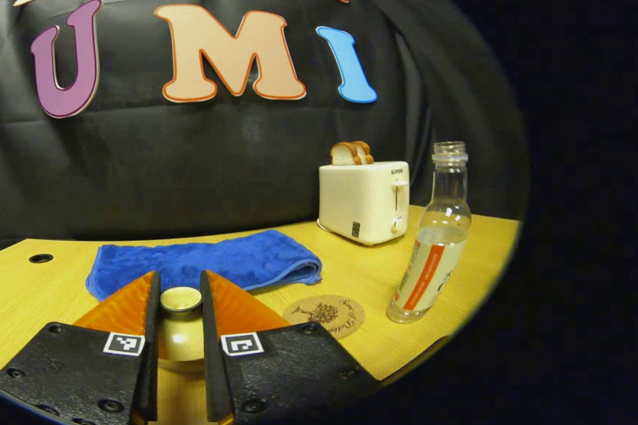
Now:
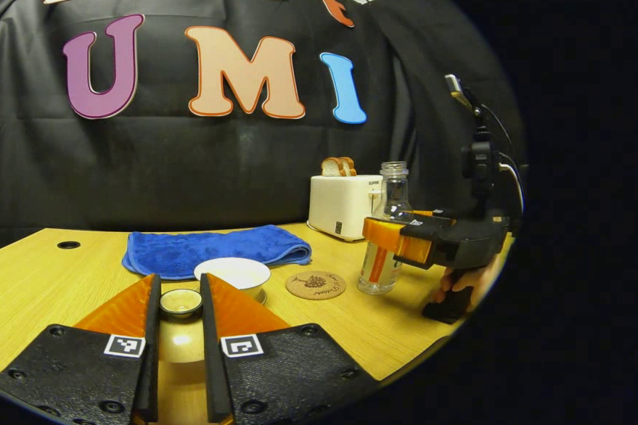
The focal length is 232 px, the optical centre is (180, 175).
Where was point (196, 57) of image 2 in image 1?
[169, 37]
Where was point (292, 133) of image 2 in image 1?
[293, 116]
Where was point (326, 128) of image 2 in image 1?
[332, 108]
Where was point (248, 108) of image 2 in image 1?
[236, 89]
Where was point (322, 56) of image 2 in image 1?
[318, 30]
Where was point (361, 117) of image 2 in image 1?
[371, 95]
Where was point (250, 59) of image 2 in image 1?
[233, 34]
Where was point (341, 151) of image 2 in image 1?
[353, 135]
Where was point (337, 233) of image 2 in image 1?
[354, 235]
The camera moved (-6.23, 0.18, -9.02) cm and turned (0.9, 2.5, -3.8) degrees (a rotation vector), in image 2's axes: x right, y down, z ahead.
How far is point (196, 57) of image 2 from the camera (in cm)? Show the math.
Same point in image 1: (169, 37)
Lens distortion: too large to triangulate
Depth by eye: about 55.4 cm
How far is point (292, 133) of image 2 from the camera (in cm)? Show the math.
Same point in image 1: (293, 116)
Lens distortion: too large to triangulate
Depth by eye: about 58.1 cm
